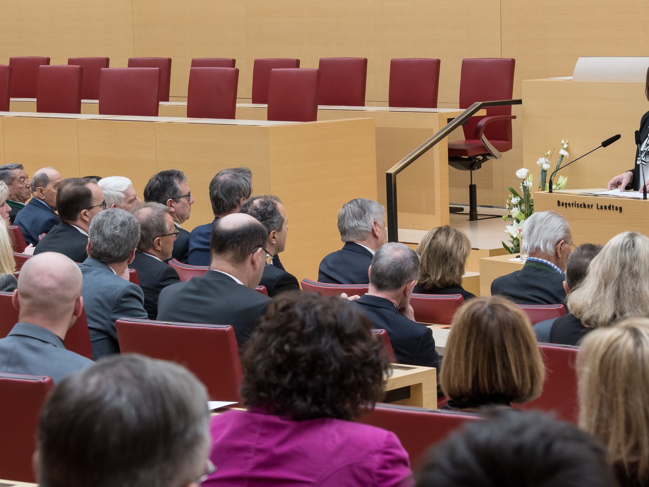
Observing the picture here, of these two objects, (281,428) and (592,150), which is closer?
(281,428)

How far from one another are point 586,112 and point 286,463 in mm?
9746

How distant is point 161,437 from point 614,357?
0.92 metres

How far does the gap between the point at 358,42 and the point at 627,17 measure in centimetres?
450

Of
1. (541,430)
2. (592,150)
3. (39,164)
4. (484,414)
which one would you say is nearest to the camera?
(541,430)

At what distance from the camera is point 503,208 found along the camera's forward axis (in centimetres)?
1852

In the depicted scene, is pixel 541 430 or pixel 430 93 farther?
pixel 430 93

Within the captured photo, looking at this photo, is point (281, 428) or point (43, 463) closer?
point (43, 463)

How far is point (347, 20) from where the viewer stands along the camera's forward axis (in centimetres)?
2087

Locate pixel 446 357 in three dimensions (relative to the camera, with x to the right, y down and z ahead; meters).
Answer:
(0.27, 0.26, 4.21)

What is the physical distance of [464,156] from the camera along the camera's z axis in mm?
15918

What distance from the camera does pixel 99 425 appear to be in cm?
210

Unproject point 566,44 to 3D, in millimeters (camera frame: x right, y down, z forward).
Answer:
(2334, -1915, 17976)

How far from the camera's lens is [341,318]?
3.33 metres

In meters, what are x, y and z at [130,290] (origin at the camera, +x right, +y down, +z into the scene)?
(-0.70, 0.17, 6.72)

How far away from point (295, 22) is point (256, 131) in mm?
8830

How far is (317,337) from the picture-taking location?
3.28 m

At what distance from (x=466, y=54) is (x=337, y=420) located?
16.3m

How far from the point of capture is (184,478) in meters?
2.22

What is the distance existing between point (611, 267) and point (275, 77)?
374 inches

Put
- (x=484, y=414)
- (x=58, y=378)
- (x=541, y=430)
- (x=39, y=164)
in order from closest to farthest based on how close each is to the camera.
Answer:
(x=541, y=430) < (x=484, y=414) < (x=58, y=378) < (x=39, y=164)

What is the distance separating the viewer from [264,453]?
3.08 meters

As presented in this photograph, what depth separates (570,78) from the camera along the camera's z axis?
13088 mm
